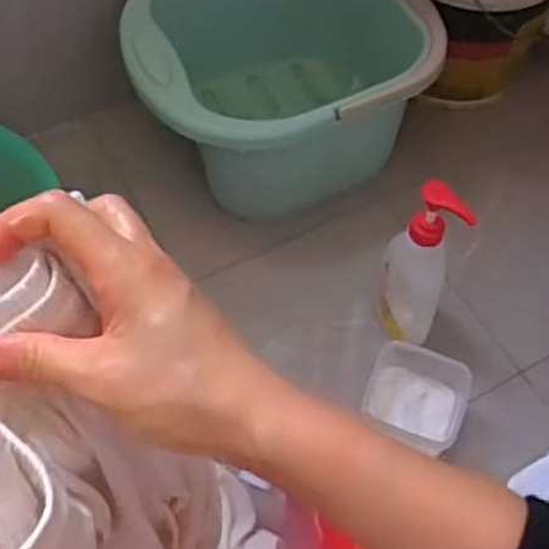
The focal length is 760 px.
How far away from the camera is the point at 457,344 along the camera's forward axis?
0.923 m

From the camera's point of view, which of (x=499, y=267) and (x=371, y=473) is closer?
(x=371, y=473)

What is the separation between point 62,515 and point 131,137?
83.5cm

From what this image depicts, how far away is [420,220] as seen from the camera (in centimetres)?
75.4

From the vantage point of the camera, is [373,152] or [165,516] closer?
[165,516]

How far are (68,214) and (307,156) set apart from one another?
695 millimetres

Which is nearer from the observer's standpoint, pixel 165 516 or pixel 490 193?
pixel 165 516

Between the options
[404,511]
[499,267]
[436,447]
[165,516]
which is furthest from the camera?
[499,267]

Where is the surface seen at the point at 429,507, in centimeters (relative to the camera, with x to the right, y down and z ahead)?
(5.8, 8.7, 28.3)

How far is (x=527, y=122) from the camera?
3.445ft

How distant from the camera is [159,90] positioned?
33.56 inches

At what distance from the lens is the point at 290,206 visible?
3.351ft

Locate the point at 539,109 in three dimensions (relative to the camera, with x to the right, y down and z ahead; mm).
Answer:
(378, -236, 1063)

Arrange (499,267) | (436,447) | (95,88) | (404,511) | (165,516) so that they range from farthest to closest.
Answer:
(95,88)
(499,267)
(436,447)
(165,516)
(404,511)

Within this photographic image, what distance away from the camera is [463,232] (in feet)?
3.218

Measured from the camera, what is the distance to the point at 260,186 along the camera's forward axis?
100.0cm

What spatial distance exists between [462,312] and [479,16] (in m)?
0.375

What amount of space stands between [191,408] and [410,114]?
89.4cm

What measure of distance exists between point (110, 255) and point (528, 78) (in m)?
0.916

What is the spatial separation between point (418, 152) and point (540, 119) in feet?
0.584

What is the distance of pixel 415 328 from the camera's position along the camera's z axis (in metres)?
0.835

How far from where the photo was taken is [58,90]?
107.7 centimetres

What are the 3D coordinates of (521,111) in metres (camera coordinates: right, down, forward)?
(0.350, -0.231, 1.058)
